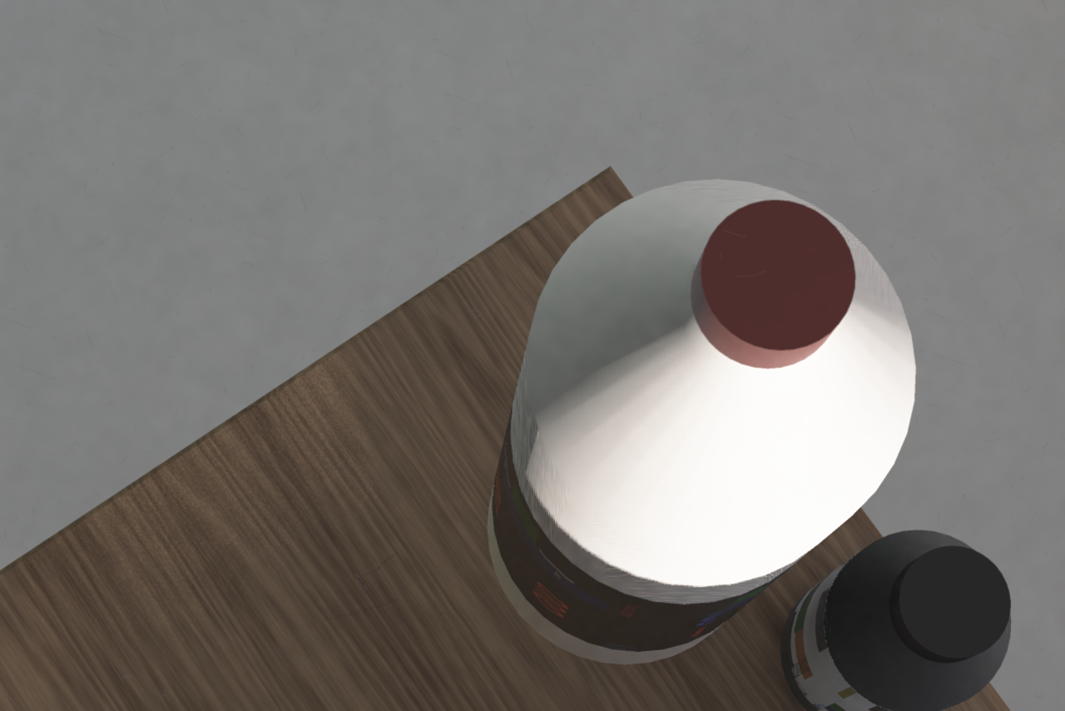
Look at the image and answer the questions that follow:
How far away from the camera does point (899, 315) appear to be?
0.520m

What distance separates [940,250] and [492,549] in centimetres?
96.9

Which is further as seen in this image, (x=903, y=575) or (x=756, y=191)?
(x=903, y=575)

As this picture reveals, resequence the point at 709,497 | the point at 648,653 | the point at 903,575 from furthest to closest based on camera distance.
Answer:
the point at 648,653, the point at 903,575, the point at 709,497

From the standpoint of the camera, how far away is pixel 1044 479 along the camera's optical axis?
160.2cm

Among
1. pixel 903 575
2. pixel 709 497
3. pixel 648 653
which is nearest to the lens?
pixel 709 497

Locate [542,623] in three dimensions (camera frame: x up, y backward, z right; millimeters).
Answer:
(-83, -713, 3)

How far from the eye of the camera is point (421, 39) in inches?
64.95

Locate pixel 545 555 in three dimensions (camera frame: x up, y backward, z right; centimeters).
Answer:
(-5.3, -60.9, 0.3)

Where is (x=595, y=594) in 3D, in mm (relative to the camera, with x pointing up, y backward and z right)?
(-62, -606, 16)

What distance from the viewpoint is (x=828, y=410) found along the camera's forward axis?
18.94 inches

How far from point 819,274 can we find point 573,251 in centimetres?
9.0

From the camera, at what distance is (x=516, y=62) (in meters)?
1.650

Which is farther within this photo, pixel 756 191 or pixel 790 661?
pixel 790 661

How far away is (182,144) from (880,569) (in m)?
1.059

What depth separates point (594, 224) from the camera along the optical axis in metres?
0.525

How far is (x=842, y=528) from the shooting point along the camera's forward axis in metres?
0.750

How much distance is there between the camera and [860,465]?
504mm

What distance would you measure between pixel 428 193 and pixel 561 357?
3.698 feet

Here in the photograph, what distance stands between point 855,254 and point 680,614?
0.445 feet

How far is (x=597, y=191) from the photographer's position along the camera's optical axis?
0.772 metres

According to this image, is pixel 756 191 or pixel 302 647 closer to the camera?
pixel 756 191

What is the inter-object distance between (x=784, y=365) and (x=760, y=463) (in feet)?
0.123
